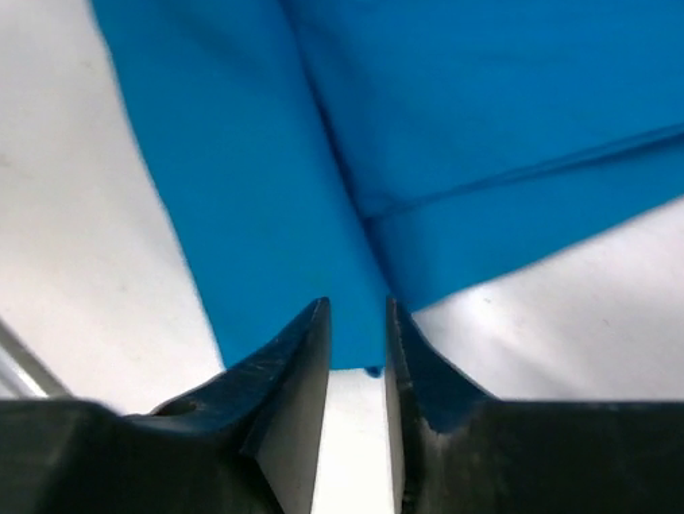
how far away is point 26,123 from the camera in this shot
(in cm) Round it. Its depth is about 32 centimetres.
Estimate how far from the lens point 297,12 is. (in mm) About 233 millimetres.
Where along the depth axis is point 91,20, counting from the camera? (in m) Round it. The camera is 0.29 metres from point 91,20.
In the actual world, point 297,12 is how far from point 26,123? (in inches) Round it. Approximately 7 inches.
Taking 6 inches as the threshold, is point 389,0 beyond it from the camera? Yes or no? Yes
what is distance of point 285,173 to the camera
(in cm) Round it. Close to 23 centimetres.
